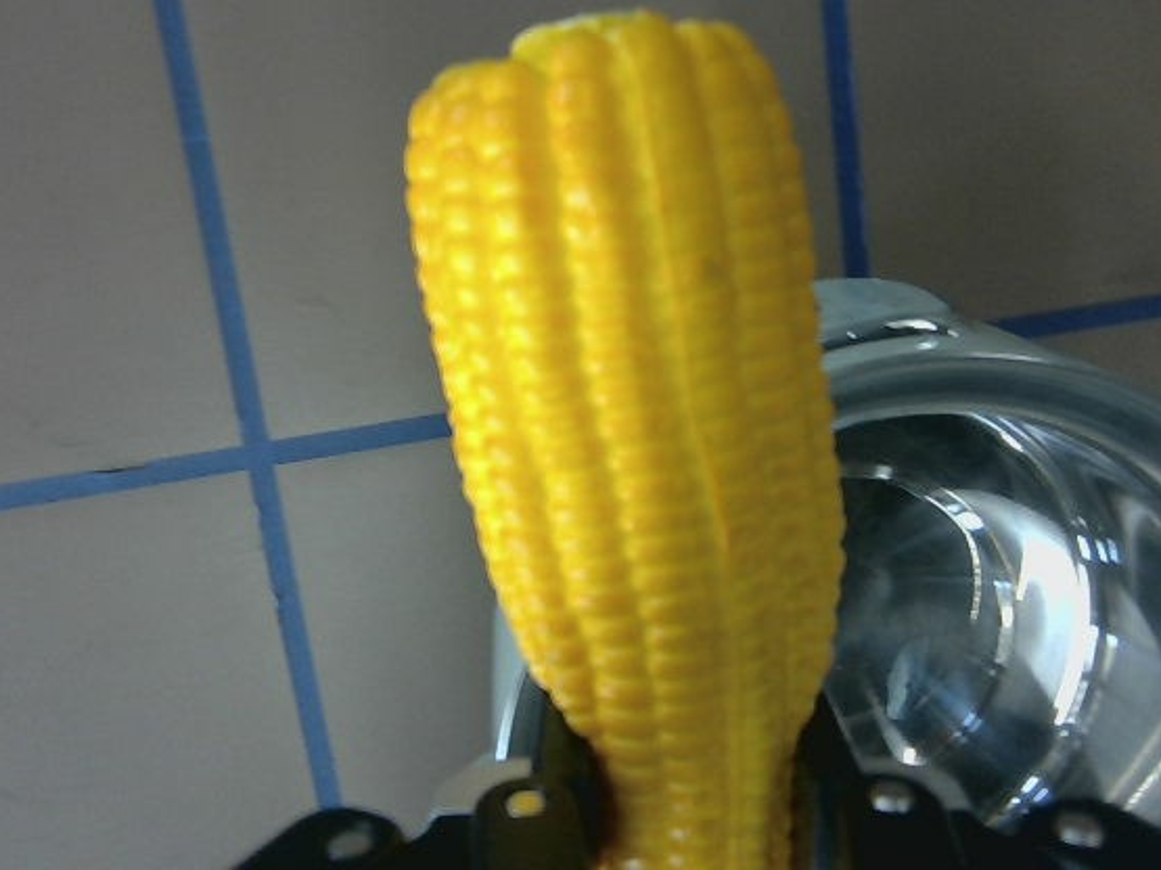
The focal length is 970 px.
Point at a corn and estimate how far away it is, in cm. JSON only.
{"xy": [607, 195], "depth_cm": 10.2}
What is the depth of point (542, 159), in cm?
10.3
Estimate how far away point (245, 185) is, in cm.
35.8
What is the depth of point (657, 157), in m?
0.10
